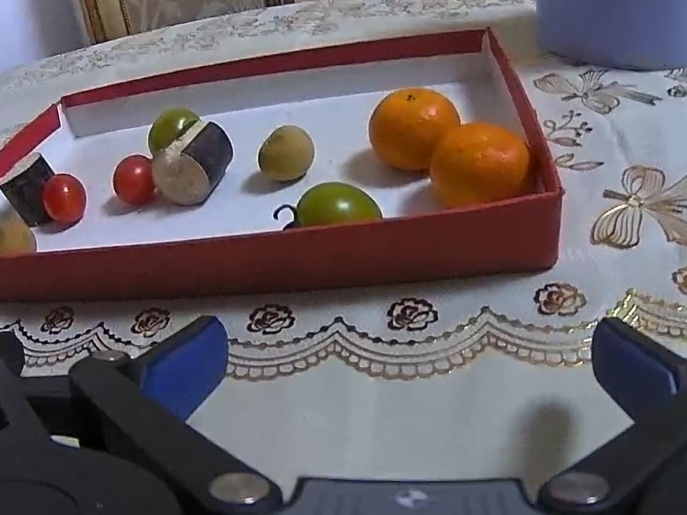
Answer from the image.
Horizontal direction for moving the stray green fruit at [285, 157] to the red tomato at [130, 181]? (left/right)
Left
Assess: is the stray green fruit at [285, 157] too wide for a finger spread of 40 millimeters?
No
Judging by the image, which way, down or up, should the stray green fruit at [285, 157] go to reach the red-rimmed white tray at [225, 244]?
Down
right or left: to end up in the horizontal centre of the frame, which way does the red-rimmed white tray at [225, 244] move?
Right
